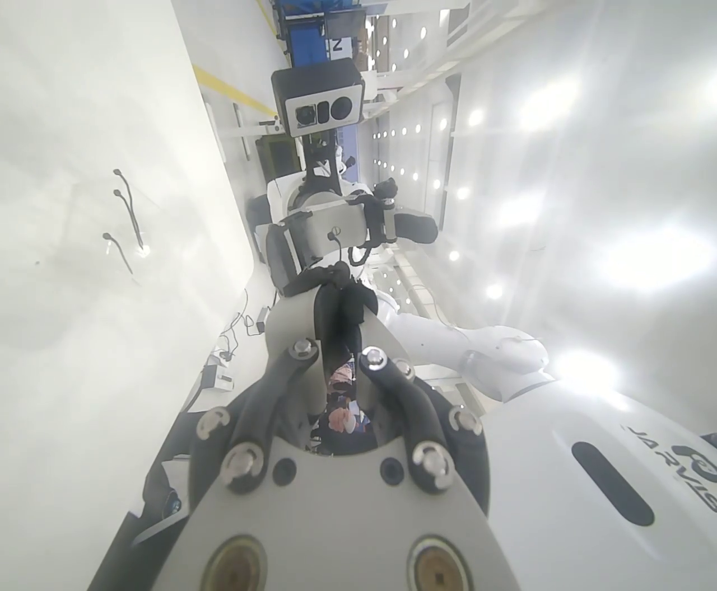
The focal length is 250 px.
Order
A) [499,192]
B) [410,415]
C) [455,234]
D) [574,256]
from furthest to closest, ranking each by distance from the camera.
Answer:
[455,234] > [499,192] > [574,256] > [410,415]

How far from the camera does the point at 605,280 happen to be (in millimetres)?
3113

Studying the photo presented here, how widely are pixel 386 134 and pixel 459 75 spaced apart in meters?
1.864

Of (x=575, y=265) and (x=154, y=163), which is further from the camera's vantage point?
(x=575, y=265)

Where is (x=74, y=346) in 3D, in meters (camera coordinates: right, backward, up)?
(-0.239, -0.221, -0.047)

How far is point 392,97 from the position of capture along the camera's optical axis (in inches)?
225.81

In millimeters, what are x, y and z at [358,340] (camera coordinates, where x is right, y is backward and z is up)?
(6, -109, -21)

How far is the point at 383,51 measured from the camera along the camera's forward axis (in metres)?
5.296

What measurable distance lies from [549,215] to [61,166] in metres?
4.743

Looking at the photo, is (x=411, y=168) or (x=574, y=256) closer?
(x=574, y=256)

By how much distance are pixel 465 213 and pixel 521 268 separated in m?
1.581

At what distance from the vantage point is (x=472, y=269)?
5.040m

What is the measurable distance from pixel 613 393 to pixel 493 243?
488.8cm

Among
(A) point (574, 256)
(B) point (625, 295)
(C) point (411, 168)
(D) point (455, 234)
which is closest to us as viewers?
(B) point (625, 295)

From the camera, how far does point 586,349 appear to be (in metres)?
3.409

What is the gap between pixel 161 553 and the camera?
459 mm

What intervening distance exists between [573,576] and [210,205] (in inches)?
26.85

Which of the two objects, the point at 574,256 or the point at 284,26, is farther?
the point at 284,26

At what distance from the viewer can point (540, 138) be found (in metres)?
3.562

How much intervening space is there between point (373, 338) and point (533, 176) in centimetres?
488.5

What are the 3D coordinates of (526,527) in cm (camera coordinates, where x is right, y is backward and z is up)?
(18.3, -25.2, -23.6)

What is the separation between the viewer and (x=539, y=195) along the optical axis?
366.2cm

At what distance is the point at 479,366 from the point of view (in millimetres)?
482
